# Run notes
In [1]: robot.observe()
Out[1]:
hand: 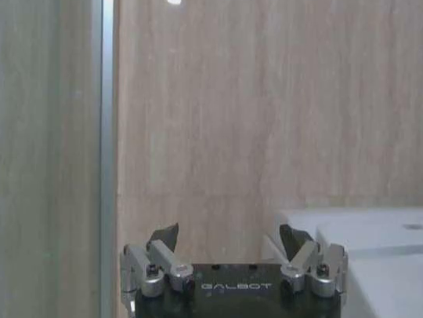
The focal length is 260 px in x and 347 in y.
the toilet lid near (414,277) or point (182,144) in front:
The toilet lid near (414,277)
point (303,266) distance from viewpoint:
0.14 meters
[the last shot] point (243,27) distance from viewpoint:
0.67 meters
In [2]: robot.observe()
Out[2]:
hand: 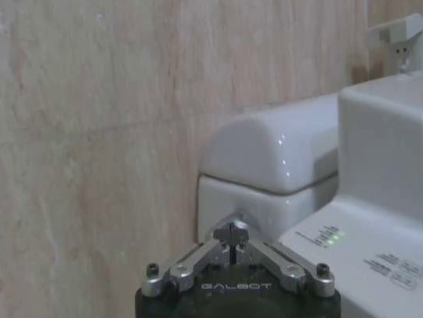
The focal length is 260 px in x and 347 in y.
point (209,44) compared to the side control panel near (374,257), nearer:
The side control panel near (374,257)
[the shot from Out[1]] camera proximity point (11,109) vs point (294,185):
Point (11,109)
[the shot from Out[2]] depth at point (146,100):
0.35 meters
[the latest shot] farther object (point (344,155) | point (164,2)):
Point (164,2)
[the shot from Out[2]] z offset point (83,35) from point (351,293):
0.16 meters
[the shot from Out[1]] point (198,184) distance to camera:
0.66 meters
